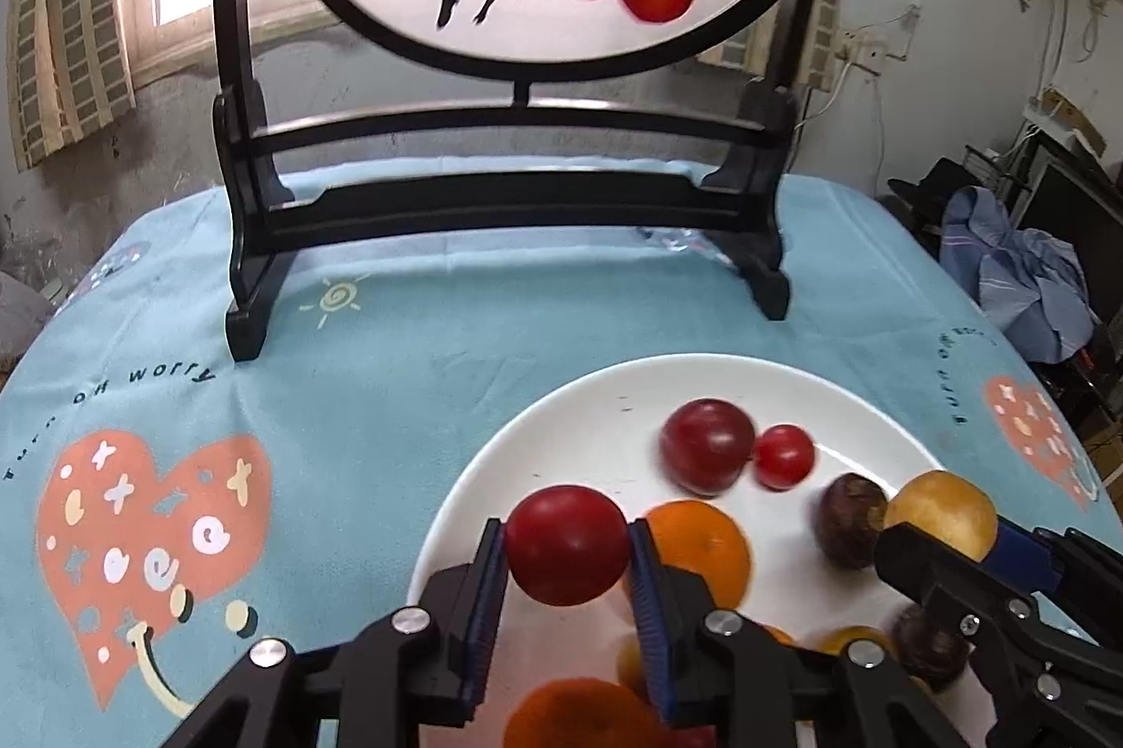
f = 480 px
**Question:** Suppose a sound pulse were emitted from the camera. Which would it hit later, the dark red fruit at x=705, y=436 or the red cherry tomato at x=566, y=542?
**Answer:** the dark red fruit

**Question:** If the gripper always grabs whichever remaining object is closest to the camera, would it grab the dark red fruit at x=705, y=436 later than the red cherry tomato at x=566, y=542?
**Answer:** yes

